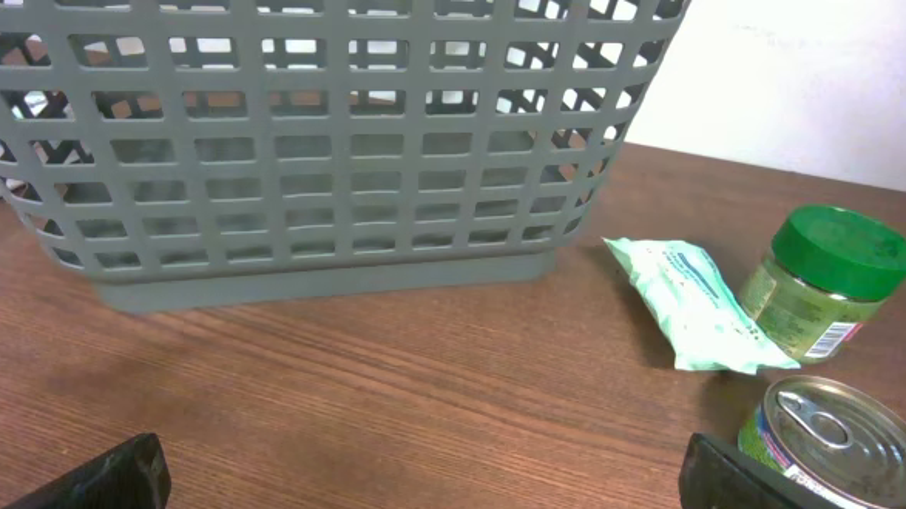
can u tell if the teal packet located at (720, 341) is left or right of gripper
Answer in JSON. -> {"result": "right"}
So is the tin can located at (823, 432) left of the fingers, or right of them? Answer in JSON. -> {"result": "right"}
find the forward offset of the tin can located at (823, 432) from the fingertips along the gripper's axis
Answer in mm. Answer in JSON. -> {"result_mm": 123}
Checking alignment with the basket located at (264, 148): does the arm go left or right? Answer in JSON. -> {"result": "left"}
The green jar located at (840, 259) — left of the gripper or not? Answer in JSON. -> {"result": false}
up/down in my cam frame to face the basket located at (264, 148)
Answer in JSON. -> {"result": "up"}
